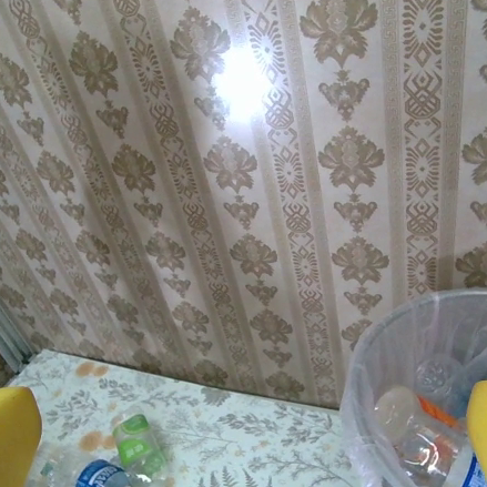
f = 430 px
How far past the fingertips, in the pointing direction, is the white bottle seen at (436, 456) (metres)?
0.189 m
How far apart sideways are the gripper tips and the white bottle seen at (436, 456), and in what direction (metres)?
0.165 m right
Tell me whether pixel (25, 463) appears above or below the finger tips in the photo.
below
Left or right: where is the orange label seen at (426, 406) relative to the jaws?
right
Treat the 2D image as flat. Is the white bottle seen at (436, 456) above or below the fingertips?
below
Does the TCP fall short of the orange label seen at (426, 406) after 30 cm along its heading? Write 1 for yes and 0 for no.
0
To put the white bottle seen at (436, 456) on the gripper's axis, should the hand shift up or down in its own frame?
down
